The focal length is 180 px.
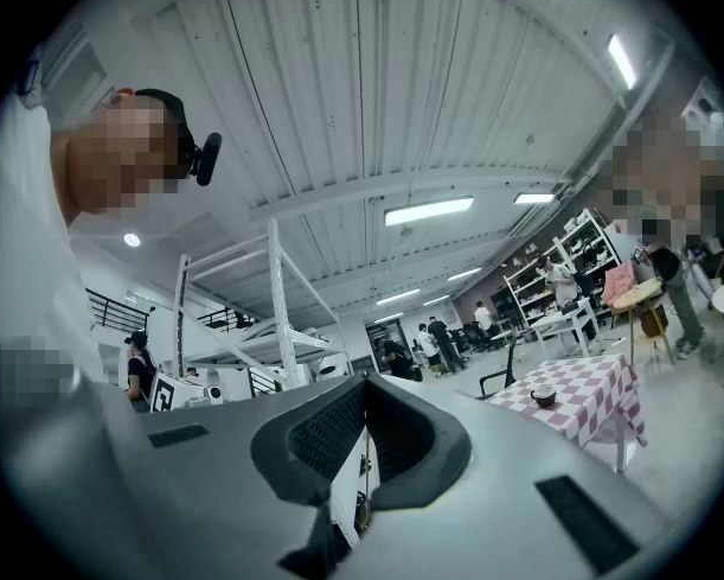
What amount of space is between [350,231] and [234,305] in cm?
175.4

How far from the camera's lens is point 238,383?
3.463m

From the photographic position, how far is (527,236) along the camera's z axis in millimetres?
3725

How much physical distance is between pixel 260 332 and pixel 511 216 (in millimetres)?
4963

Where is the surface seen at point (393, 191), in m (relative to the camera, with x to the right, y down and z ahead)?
(0.332, -1.032, 1.719)

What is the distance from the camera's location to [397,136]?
1343mm

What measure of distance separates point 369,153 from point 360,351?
4821 millimetres

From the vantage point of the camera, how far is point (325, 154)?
1360 millimetres

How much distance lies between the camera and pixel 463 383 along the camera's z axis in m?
3.288

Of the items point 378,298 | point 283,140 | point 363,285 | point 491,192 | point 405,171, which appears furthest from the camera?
point 378,298

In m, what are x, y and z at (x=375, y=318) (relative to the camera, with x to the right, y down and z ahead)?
(0.373, 0.819, 5.095)

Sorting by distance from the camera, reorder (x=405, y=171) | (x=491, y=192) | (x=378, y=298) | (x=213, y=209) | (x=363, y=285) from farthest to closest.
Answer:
(x=378, y=298)
(x=363, y=285)
(x=491, y=192)
(x=405, y=171)
(x=213, y=209)

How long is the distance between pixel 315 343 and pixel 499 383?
10.801 feet

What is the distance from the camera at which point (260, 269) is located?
93.0 cm

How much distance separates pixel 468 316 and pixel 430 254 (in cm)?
294.3

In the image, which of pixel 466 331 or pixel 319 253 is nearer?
pixel 319 253

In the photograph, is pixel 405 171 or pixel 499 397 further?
pixel 405 171

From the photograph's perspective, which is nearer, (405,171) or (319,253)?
(405,171)

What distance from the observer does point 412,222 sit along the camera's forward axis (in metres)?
2.634

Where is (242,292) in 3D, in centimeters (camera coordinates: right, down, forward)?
(-80.0, 1.8, 107.8)

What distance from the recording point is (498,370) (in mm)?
3040

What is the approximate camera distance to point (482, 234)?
3620 mm

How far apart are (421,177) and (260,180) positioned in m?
1.633
